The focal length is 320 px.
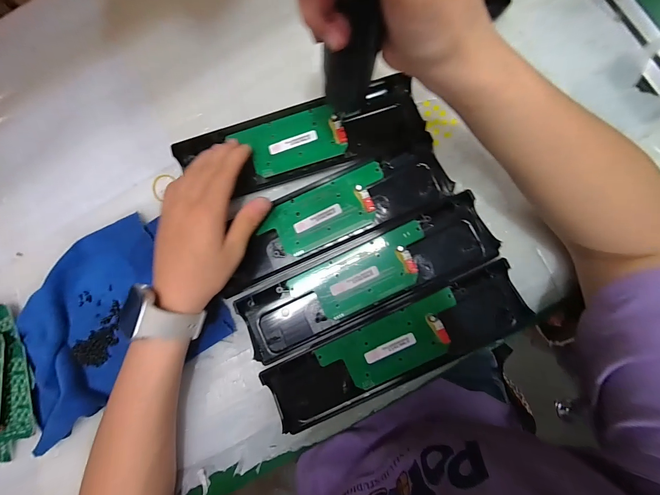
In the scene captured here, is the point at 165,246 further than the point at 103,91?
No

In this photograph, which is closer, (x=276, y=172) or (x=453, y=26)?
(x=453, y=26)

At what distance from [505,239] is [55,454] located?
1.620 ft

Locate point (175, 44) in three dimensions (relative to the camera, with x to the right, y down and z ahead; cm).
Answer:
(-17.4, -22.9, 35.7)

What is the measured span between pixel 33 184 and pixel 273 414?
1.185 ft

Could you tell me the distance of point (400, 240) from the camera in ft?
0.991

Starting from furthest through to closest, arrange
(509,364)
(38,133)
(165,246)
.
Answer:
(509,364), (38,133), (165,246)

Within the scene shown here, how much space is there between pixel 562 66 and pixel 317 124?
25.4cm

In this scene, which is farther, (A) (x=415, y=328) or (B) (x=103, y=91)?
(B) (x=103, y=91)

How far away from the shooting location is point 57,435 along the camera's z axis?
11.85 inches

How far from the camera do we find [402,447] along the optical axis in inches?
11.59

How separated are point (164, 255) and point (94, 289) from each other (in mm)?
126

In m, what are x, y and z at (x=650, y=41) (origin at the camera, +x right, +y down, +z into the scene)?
(0.312, -0.201, 0.309)

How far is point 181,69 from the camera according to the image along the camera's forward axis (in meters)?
0.354

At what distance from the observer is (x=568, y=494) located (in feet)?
0.603

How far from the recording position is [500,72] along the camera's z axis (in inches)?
6.42

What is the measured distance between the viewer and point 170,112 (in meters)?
0.352

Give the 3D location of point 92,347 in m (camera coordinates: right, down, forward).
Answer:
(-0.243, 0.103, 0.324)

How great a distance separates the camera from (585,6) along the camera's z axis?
313 mm

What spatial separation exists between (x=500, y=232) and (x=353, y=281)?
14.9 cm

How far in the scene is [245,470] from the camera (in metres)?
0.308

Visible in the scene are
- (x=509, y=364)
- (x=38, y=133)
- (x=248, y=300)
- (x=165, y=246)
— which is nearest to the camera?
(x=165, y=246)

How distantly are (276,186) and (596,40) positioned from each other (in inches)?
13.50
